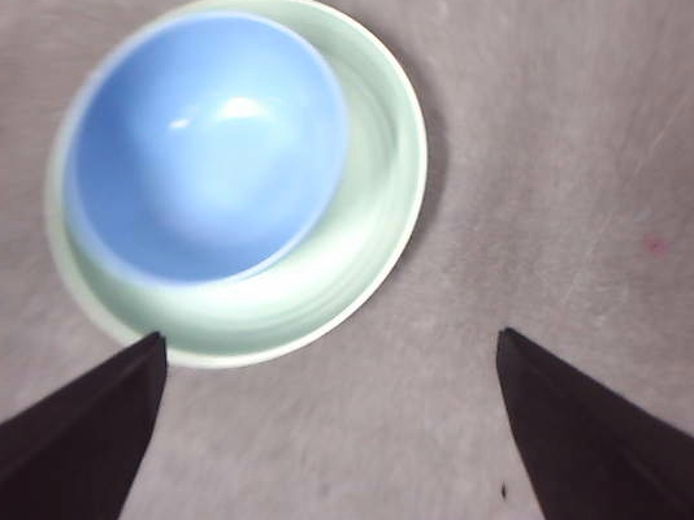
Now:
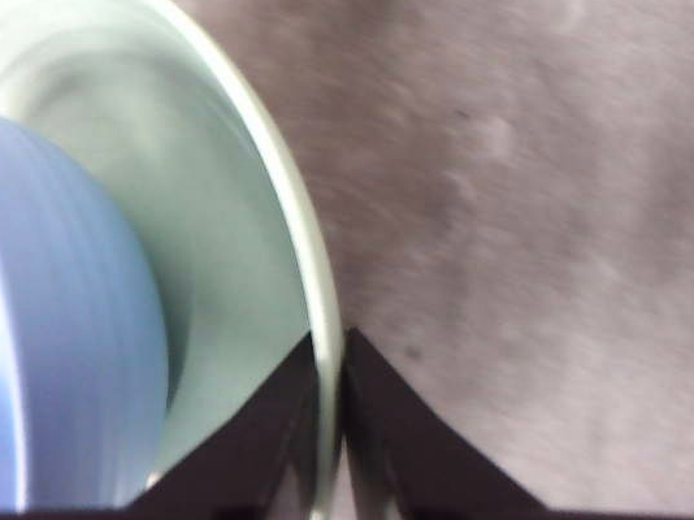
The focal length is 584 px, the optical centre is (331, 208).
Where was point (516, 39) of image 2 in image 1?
[395, 12]
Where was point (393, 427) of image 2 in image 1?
on the gripper
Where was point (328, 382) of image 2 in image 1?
moved
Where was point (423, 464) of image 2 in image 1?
on the gripper
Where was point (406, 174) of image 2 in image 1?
hidden
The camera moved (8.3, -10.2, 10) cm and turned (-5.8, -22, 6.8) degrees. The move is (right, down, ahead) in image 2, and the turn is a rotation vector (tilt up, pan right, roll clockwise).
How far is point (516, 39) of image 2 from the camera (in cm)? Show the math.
In image 1: (395, 12)
Lens distortion: small
With the camera's turn undone = (395, 12) rotated by (5.8, 22, -6.8) degrees = (620, -108)
Shift in y = -108 − 39 = -147 px
Pixels from centre = -108 − 208 = -316 px
Depth = (focal length × move down − pixels from centre × move ahead) ÷ shift = (584 × (-10.2) − (-316) × 10) ÷ (-147) = (-5956.8 − (-3160)) ÷ (-147) = -2796.8 ÷ (-147) = 19.0 cm
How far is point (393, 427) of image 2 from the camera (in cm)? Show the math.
In image 1: it moves with the camera, so can't triangulate
Depth by eye ≈ 8.3 cm
